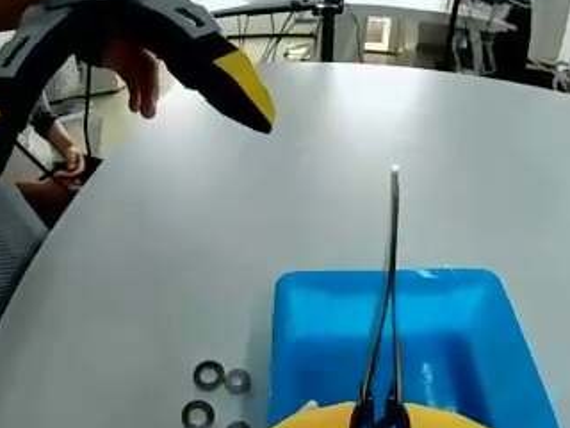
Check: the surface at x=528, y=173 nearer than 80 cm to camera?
Yes

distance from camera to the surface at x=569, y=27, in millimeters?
2908

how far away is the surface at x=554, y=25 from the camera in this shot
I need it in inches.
117.1

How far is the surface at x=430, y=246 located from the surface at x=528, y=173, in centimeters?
19.8

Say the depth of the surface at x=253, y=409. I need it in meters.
0.187

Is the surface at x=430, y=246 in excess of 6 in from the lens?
Yes

